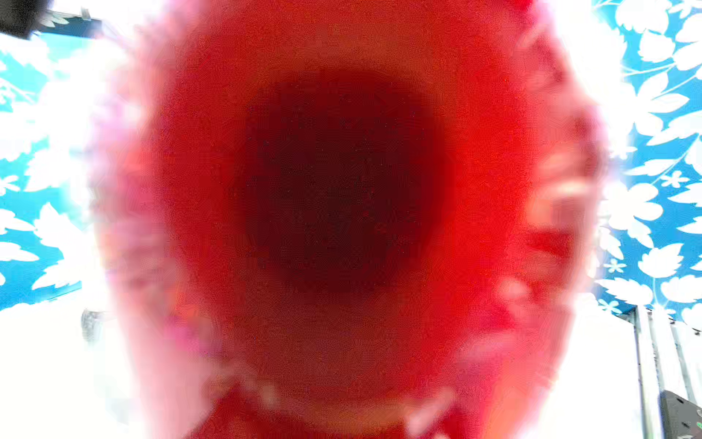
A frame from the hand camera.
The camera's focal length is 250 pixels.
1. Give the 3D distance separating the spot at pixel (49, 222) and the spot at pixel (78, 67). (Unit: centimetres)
Somewhere around 23.2 centimetres.
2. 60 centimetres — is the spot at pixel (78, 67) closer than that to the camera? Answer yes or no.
yes
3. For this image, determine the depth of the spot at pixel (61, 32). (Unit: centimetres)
About 32.9 centimetres from the camera.
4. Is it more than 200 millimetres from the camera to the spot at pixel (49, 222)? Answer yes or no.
yes
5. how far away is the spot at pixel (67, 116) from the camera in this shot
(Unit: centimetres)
36.4 centimetres from the camera.
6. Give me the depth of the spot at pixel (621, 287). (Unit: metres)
0.496 metres or so.
